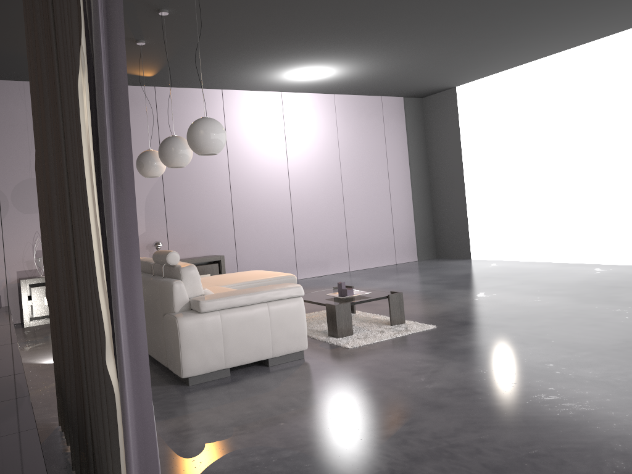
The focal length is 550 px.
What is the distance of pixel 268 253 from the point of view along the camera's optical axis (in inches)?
332

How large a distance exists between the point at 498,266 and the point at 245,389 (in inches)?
229

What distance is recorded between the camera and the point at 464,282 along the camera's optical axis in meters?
6.89

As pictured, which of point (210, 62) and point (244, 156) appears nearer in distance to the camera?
point (210, 62)

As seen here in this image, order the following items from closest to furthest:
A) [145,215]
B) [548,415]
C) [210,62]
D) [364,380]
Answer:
1. [548,415]
2. [364,380]
3. [210,62]
4. [145,215]

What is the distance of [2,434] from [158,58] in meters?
5.11

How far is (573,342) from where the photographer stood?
12.3ft

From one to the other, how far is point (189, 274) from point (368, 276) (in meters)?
4.85

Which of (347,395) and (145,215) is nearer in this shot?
(347,395)

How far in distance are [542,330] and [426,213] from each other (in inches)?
239

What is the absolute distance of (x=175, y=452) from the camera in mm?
2496

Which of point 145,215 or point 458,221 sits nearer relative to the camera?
point 145,215

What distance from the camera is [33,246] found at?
682 centimetres

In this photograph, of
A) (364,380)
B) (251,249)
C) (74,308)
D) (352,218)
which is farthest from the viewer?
(352,218)

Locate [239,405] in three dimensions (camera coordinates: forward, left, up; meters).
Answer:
(3.06, 0.43, -1.09)

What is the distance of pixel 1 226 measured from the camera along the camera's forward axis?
21.9ft

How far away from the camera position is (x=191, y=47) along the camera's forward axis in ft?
20.0

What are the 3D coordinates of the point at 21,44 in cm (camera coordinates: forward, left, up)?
(554, 299, 168)

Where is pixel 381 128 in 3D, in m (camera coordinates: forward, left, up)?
(9.68, -1.15, 1.45)

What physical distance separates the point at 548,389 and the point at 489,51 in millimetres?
5560

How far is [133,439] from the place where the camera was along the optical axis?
185 centimetres

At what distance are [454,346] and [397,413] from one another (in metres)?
1.31

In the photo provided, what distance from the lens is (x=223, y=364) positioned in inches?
141
